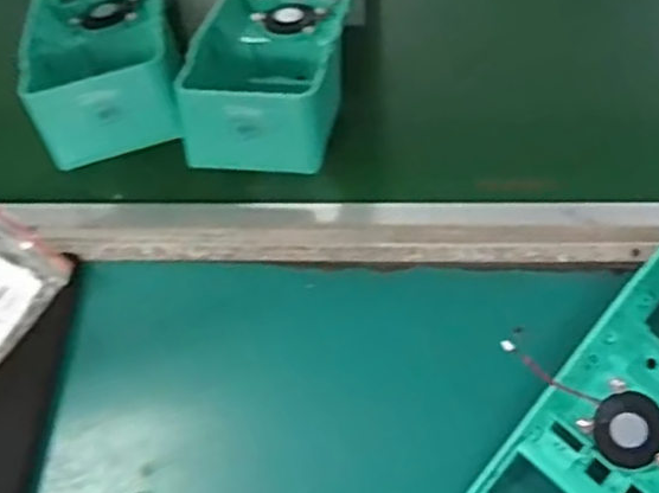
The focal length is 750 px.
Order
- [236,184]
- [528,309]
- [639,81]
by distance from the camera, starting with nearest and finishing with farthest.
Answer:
[528,309] → [236,184] → [639,81]

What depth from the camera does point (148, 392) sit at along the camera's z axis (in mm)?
421

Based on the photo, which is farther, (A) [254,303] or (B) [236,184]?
(B) [236,184]

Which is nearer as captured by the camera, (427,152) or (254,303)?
(254,303)

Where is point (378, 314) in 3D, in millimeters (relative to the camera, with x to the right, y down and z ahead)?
(30, 37, 420)

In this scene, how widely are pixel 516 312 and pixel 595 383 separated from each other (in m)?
0.063

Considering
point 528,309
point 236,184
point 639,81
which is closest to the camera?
point 528,309

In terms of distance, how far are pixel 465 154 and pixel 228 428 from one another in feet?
1.262

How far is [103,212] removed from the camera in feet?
1.580

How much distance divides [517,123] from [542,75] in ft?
0.167

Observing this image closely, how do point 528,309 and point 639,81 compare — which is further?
point 639,81

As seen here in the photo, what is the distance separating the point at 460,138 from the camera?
2.285ft

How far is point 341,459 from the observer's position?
0.411m

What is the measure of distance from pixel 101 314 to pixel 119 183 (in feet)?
0.266

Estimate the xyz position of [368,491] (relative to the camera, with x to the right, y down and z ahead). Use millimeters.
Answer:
(23, 129, 406)

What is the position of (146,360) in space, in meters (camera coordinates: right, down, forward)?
(-0.091, 0.060, 0.427)

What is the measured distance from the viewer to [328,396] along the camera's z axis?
0.418 metres

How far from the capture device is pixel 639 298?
1.201 feet

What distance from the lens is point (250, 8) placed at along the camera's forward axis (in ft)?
1.678

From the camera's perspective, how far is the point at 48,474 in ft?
1.368

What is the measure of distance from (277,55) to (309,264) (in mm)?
145

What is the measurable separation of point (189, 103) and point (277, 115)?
5.1cm

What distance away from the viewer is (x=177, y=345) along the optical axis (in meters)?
0.428
